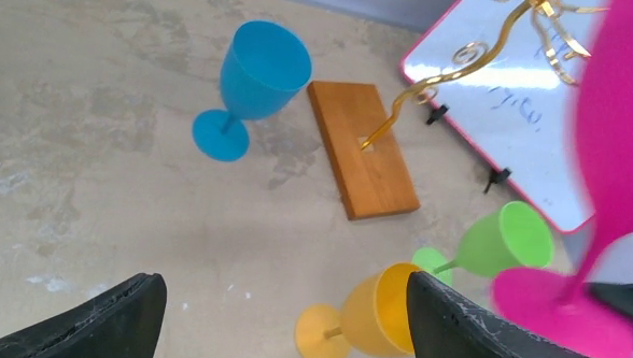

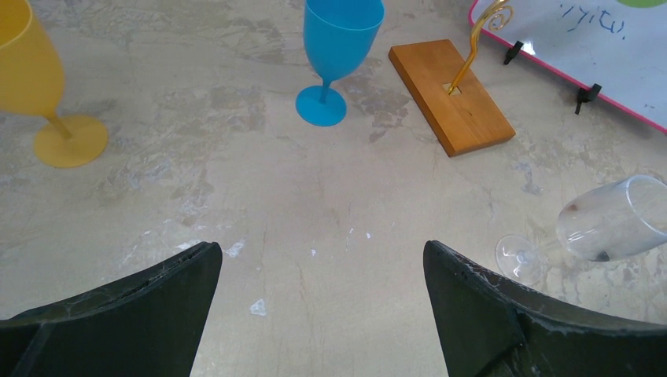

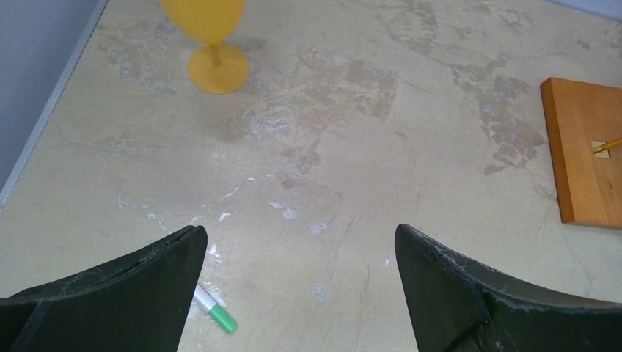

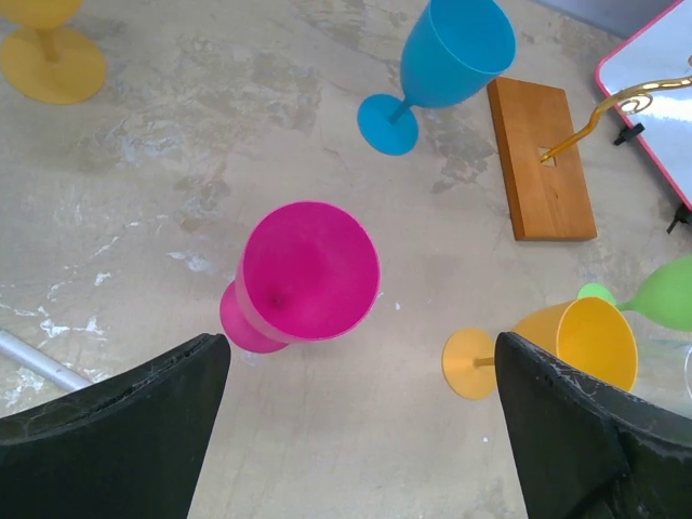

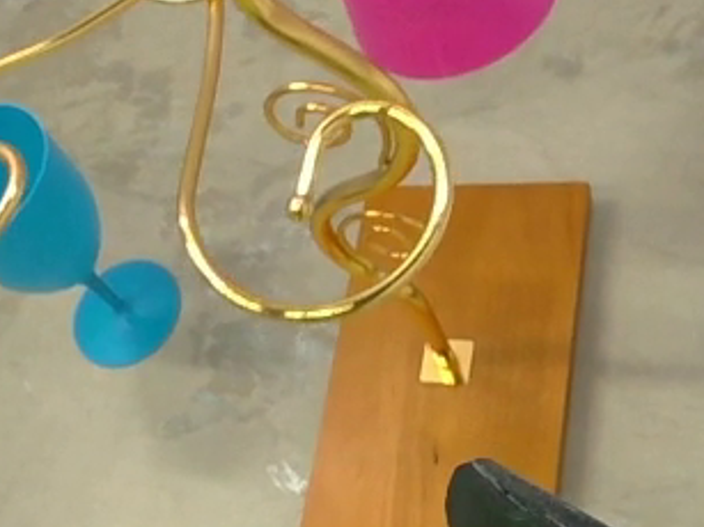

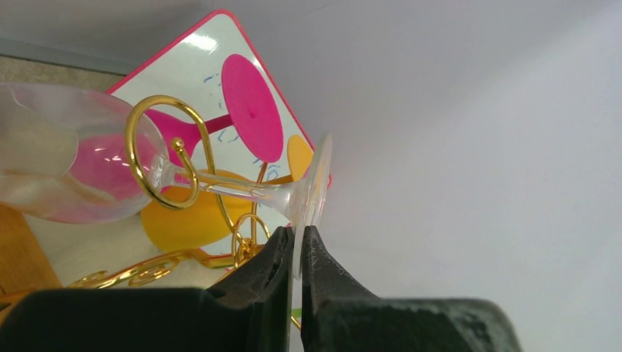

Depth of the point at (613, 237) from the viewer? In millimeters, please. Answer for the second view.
296 mm.
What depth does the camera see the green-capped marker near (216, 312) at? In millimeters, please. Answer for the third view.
312 mm.
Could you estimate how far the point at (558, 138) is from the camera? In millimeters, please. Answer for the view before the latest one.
595 mm.
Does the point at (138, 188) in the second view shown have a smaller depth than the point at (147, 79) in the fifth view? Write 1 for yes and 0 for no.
1
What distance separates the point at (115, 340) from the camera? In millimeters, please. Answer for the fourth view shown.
377 mm.
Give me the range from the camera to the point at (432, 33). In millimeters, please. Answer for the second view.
621 mm.
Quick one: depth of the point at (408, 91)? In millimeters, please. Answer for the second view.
540 mm.
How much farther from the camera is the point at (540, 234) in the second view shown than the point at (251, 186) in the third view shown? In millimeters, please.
103 mm.
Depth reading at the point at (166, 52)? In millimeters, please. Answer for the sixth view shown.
430 mm.
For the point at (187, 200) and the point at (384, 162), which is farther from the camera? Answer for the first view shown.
The point at (384, 162).
